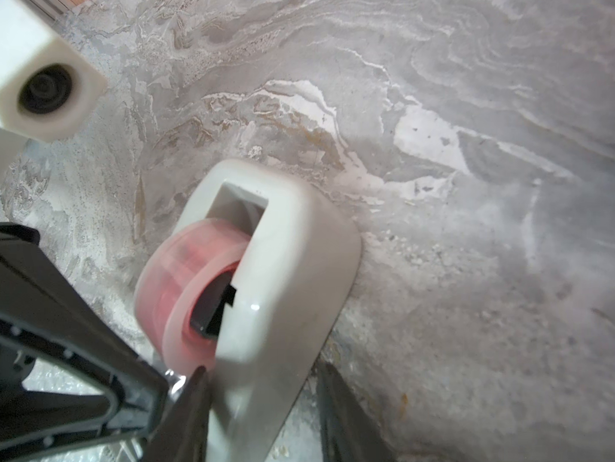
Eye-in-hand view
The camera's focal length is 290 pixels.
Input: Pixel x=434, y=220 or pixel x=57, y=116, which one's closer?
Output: Pixel x=57, y=116
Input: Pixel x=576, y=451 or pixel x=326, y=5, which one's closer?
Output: Pixel x=576, y=451
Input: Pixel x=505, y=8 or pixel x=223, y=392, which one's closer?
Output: Pixel x=223, y=392
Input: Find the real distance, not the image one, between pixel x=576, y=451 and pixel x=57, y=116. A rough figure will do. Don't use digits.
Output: Seven inches
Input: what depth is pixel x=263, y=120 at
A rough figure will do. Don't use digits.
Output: Seven inches
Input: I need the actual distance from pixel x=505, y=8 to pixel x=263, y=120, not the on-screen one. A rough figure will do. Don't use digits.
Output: Five inches
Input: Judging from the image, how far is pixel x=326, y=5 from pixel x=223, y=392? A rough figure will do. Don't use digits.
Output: Eight inches
